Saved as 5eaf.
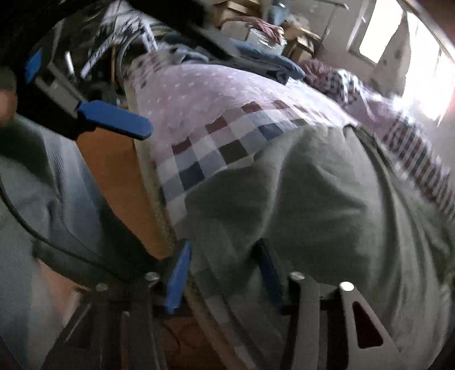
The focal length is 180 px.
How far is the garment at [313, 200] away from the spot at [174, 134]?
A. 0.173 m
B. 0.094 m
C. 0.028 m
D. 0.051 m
A

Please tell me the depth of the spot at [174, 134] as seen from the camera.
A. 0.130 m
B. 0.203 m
B

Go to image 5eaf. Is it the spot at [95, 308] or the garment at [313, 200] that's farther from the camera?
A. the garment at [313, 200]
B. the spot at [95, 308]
A

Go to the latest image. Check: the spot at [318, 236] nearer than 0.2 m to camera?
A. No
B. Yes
B

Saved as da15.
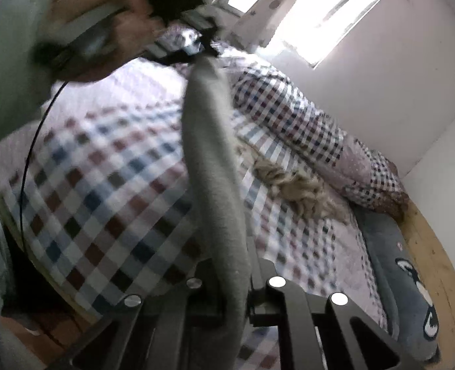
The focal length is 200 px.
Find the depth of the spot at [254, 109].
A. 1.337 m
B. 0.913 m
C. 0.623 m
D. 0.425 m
B

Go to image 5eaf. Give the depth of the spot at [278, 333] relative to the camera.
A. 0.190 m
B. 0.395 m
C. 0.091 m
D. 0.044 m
C

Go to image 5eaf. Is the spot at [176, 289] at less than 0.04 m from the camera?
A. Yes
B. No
B

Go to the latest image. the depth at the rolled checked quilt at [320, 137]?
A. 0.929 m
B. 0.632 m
A

